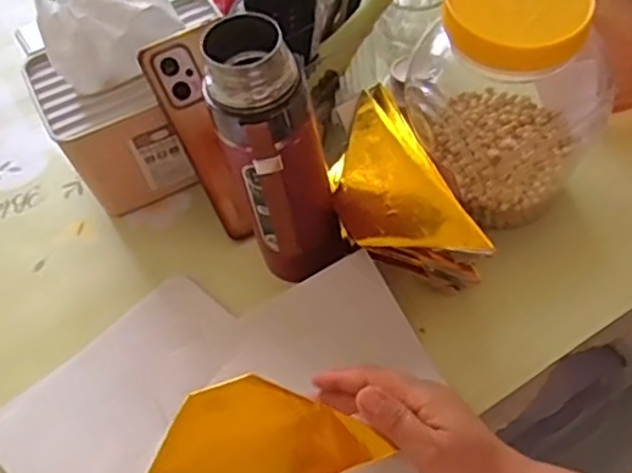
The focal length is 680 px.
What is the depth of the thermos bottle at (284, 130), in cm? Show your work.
Endpoints: (229, 16), (316, 273)
Physical size ≈ 18.6 cm
Apparent size = √((316 − 229)² + (273 − 16)²) = 271 px
Depth = focal length × physical size / apparent size = 680 × 18.6 / 271 = 46.7 cm
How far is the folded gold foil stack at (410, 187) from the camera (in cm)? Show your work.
Endpoints: (355, 108), (475, 282)
Physical size ≈ 16.4 cm
Apparent size = √((475 − 355)² + (282 − 108)²) = 211 px
Depth = focal length × physical size / apparent size = 680 × 16.4 / 211 = 52.9 cm
